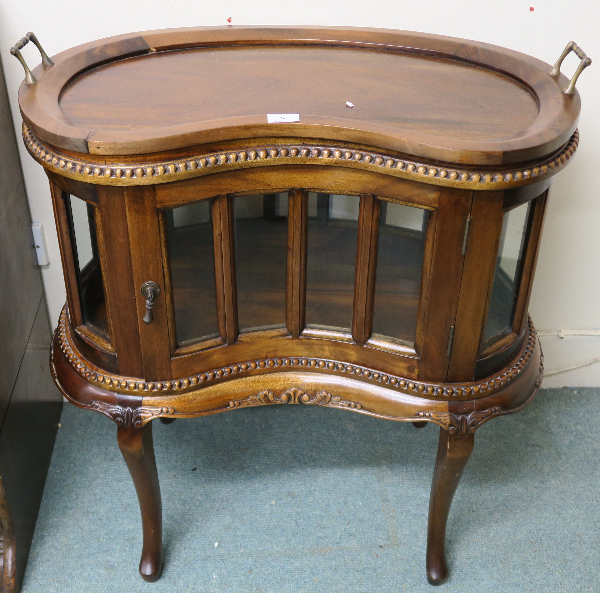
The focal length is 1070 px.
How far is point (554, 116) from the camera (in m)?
1.396
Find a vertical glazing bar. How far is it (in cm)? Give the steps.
Pixel: (365, 269)
Edges: (360, 343), (370, 194)
Span in pixels = √((370 − 360)² + (343 − 194)²) = 149 px
True span ≈ 20.4 cm
Depth = focal length × true span ÷ span in pixels = 1070 × 20.4 ÷ 149 = 146.5 cm
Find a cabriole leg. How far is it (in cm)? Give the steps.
Pixel: (444, 497)
Edges: (431, 583), (455, 435)
Span in pixels = √((455 − 431)² + (583 − 435)²) = 150 px
True span ≈ 23.2 cm
Depth = focal length × true span ÷ span in pixels = 1070 × 23.2 ÷ 150 = 165.5 cm
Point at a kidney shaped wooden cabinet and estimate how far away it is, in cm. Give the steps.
Pixel: (299, 228)
Edges: (59, 224), (538, 232)
Span in pixels = √((538 − 59)² + (232 − 224)²) = 479 px
True span ≈ 66.0 cm
Depth = focal length × true span ÷ span in pixels = 1070 × 66.0 ÷ 479 = 147.4 cm
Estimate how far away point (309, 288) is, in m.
1.514
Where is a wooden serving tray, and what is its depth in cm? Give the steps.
Pixel: (309, 85)
Edges: (23, 89), (578, 98)
Span in pixels = √((578 − 23)² + (98 − 89)²) = 555 px
True span ≈ 76.6 cm
Depth = focal length × true span ÷ span in pixels = 1070 × 76.6 ÷ 555 = 147.7 cm
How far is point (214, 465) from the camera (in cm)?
197.5
